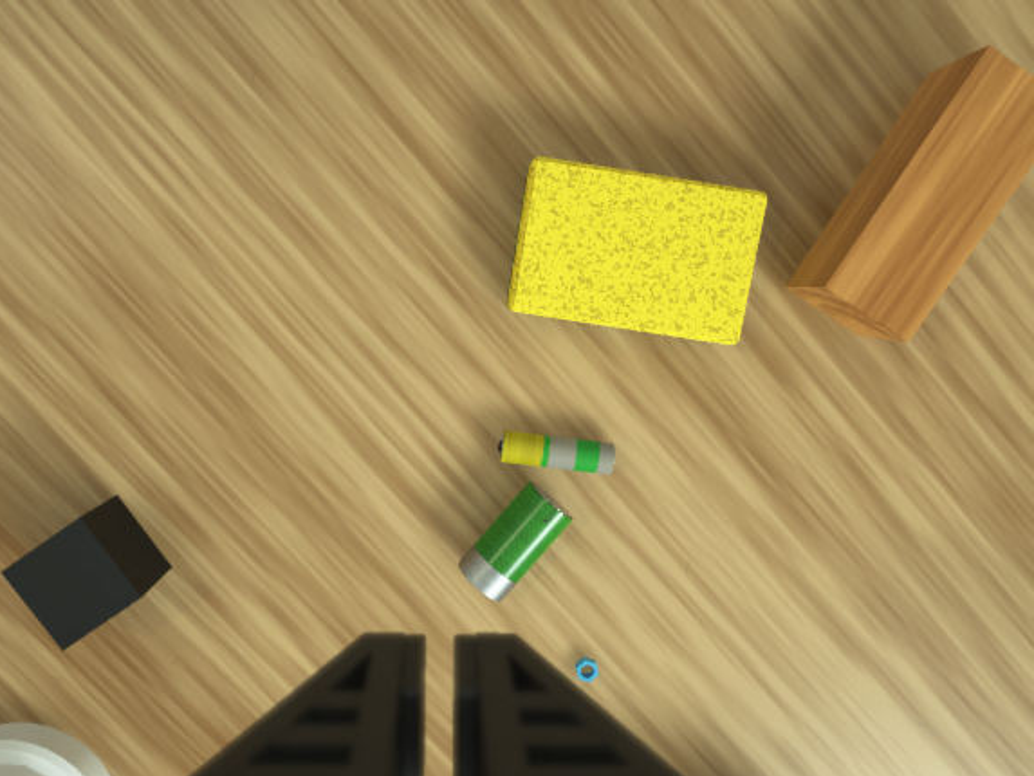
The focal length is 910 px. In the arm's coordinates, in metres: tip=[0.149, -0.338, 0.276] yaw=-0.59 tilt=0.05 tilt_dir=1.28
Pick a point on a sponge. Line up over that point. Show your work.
Sponge: pixel (636, 249)
Where the gripper would land: (452, 396)
Offset right in the image ~ 0.075 m
Offset up in the image ~ 0.064 m
Image right, in the arm's axes = (cos(yaw), sin(yaw)) = (cos(-0.59), sin(-0.59)) = (0.831, -0.556)
Image up, in the arm's axes = (-sin(yaw), cos(yaw)) = (0.556, 0.831)
Move = offset right * image right + offset up * image up = 0.075 * (0.831, -0.556) + 0.064 * (0.556, 0.831) = (0.098, 0.011) m
New position = tip + move = (0.149, -0.338) + (0.098, 0.011) = (0.247, -0.327) m
Distance to move = sqrt(0.098**2 + 0.011**2) = 0.099 m
Lined up before moving (within 0.02 m)? 0.099 >= 0.02, so no
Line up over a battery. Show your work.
Battery: pixel (556, 452)
Where the gripper would land: (452, 396)
Offset right in the image ~ 0.046 m
Offset up in the image ~ -0.022 m
Image right, in the arm's axes = (cos(yaw), sin(yaw)) = (cos(-0.59), sin(-0.59)) = (0.831, -0.556)
Image up, in the arm's axes = (-sin(yaw), cos(yaw)) = (0.556, 0.831)
Move = offset right * image right + offset up * image up = 0.046 * (0.831, -0.556) + (-0.022) * (0.556, 0.831) = (0.026, -0.044) m
New position = tip + move = (0.149, -0.338) + (0.026, -0.044) = (0.175, -0.382) m
Distance to move = sqrt(0.026**2 + (-0.044)**2) = 0.051 m
Lined up before moving (within 0.02 m)? 0.051 >= 0.02, so no
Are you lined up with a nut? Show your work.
Nut: pixel (587, 675)
Where the gripper would land: (452, 396)
Offset right in the image ~ 0.065 m
Offset up in the image ~ -0.132 m
Image right, in the arm's axes = (cos(yaw), sin(yaw)) = (cos(-0.59), sin(-0.59)) = (0.831, -0.556)
Image up, in the arm's axes = (-sin(yaw), cos(yaw)) = (0.556, 0.831)
Move = offset right * image right + offset up * image up = 0.065 * (0.831, -0.556) + (-0.132) * (0.556, 0.831) = (-0.019, -0.146) m
New position = tip + move = (0.149, -0.338) + (-0.019, -0.146) = (0.130, -0.484) m
Distance to move = sqrt((-0.019)**2 + (-0.146)**2) = 0.147 m
Lined up (within 0.02 m)? 0.147 >= 0.02, so no
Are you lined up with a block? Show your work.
Block: pixel (87, 572)
Where the gripper would land: (452, 396)
Offset right in the image ~ -0.153 m
Offset up in the image ~ -0.072 m
Image right, in the arm's axes = (cos(yaw), sin(yaw)) = (cos(-0.59), sin(-0.59)) = (0.831, -0.556)
Image up, in the arm's axes = (-sin(yaw), cos(yaw)) = (0.556, 0.831)
Move = offset right * image right + offset up * image up = -0.153 * (0.831, -0.556) + (-0.072) * (0.556, 0.831) = (-0.167, 0.025) m
New position = tip + move = (0.149, -0.338) + (-0.167, 0.025) = (-0.018, -0.313) m
Distance to move = sqrt((-0.167)**2 + 0.025**2) = 0.169 m
Lined up (within 0.02 m)? 0.169 >= 0.02, so no
